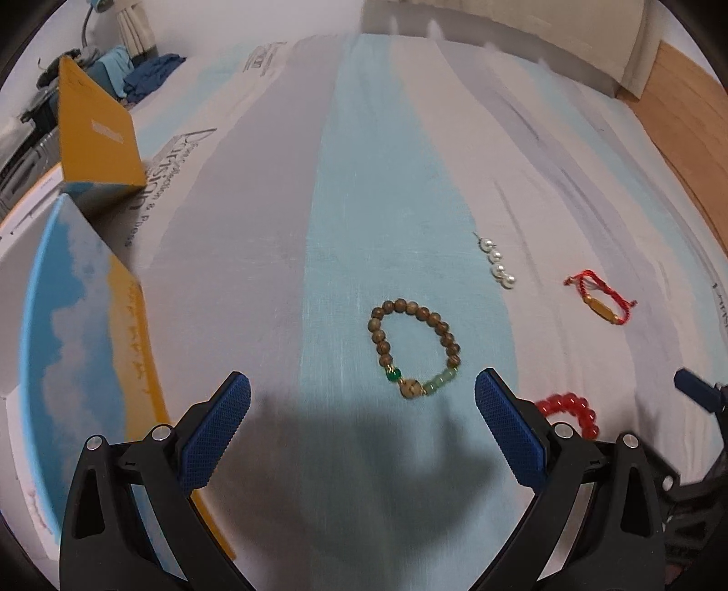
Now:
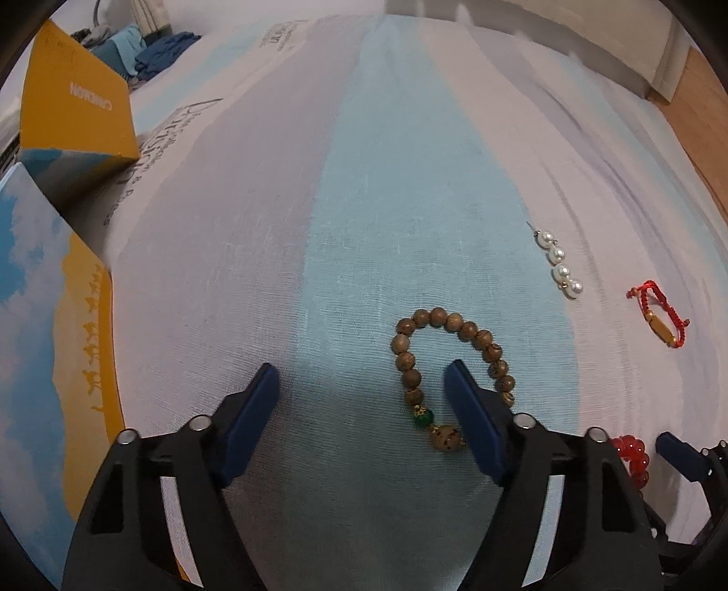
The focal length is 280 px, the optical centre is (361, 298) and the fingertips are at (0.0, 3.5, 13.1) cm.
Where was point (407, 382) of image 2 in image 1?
[380, 350]
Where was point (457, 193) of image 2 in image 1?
[416, 211]
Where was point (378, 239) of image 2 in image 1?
[355, 253]
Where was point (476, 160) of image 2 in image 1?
[433, 181]
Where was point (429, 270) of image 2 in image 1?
[393, 272]
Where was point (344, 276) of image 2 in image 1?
[332, 280]
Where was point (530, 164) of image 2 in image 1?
[481, 179]
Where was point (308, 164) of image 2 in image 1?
[300, 194]
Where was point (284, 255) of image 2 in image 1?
[289, 267]
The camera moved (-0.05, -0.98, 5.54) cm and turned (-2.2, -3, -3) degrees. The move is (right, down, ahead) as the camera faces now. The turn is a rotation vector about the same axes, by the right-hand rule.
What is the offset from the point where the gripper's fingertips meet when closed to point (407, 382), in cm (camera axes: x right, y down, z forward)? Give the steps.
In image 1: (380, 350)
Lens distortion: small
With the camera's turn undone = (380, 350) rotated by (2.2, 3, 3) degrees = (392, 340)
Shift in y = 340 − 382 = -42 px
Pixels from centre = 340 − 298 = 42 px
Depth = (focal length × move down − pixels from centre × move ahead) / shift = (280 × (-0.98) − 42 × 5.54) / (-42) = (-274.4 − 232.68) / (-42) = -507.08 / (-42) = 12.1 cm
Right of the camera ≈ 2.0 cm
Down from the camera ≈ 3.8 cm
From the fingertips = (right, down, depth) − fingertips = (2.0, 3.8, 12.1) − (0.0, 3.5, 13.1) = (2.0, 0.3, -1.0) cm
Between the fingers? maybe
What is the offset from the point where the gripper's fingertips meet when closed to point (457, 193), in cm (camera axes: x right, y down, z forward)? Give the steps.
In image 1: (416, 211)
Lens distortion: too large to triangulate
Depth ≈ 17.1 cm
Right of the camera ≈ 6.4 cm
Down from the camera ≈ -7.1 cm
From the fingertips = (right, down, depth) − fingertips = (6.4, -7.1, 17.1) − (0.0, 3.5, 13.1) = (6.4, -10.6, 4.0) cm
Between the fingers? no
